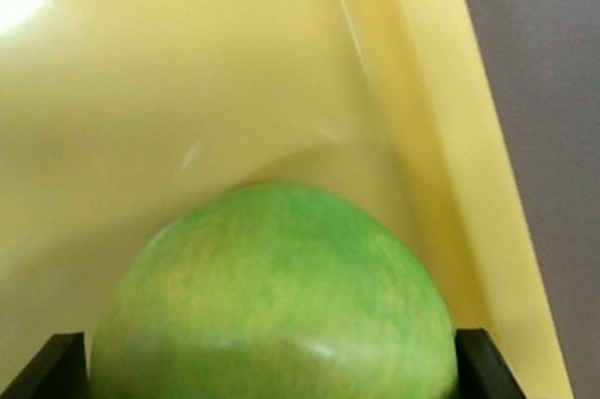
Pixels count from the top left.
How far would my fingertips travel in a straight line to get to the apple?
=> approx. 2.1 inches
